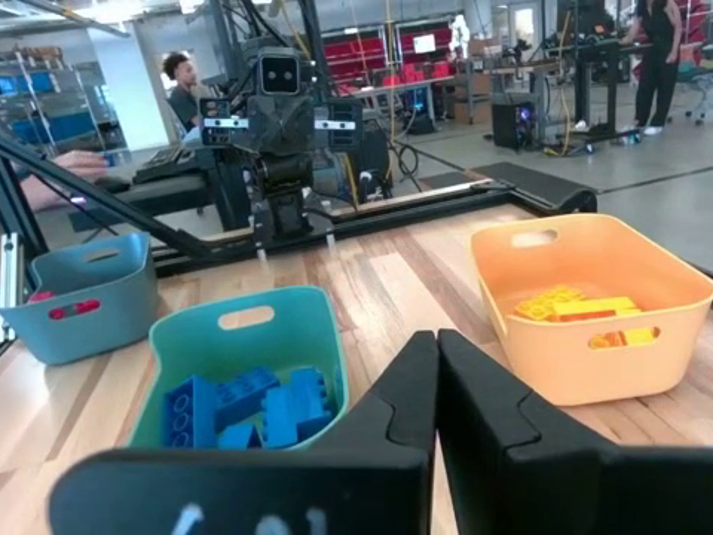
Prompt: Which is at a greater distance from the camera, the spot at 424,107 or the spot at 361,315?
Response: The spot at 424,107 is deeper.

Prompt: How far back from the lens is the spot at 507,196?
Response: Its depth is about 79.8 cm.

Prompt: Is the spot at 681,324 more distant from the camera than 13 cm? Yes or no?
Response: Yes.

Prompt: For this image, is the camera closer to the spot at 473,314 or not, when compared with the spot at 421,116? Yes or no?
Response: Yes.

